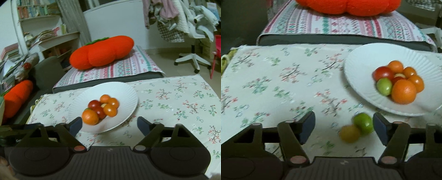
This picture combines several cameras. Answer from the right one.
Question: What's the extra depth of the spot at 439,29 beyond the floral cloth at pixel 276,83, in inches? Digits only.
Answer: 33.3

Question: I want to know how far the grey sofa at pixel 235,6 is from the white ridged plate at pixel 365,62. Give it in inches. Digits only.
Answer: 15.6

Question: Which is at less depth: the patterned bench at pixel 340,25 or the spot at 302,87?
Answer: spot at 302,87

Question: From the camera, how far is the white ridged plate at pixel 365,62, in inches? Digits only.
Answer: 12.6

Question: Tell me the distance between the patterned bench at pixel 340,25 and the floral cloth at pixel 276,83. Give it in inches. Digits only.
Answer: 9.4

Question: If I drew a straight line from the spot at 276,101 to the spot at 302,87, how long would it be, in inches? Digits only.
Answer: 2.2

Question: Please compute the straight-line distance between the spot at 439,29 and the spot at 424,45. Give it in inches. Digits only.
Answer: 43.9

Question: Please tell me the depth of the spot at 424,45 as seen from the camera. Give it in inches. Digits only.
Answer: 16.7

